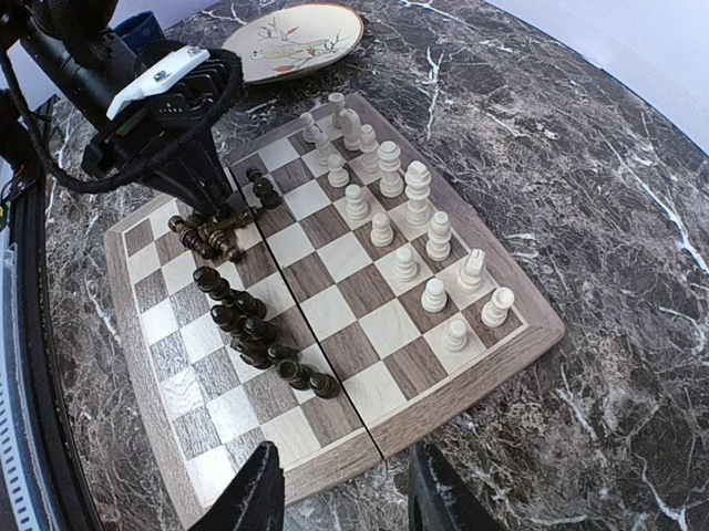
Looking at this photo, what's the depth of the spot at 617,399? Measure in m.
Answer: 0.210
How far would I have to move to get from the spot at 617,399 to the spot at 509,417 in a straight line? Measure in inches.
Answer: 3.4
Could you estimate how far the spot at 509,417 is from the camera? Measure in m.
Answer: 0.222
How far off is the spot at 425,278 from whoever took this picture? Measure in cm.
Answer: 25.0
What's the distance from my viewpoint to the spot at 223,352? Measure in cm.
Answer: 24.8
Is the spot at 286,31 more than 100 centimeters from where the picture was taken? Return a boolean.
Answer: false
